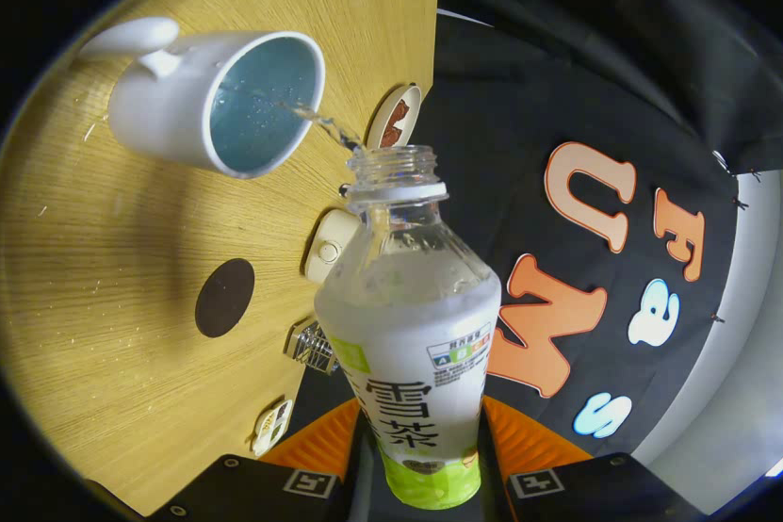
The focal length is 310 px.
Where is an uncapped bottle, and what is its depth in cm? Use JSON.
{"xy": [412, 332], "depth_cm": 7.7}
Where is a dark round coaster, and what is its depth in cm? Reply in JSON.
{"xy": [225, 297], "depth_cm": 31.5}
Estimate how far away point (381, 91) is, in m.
0.477
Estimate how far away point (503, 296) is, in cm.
71.7
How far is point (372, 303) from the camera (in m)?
0.080
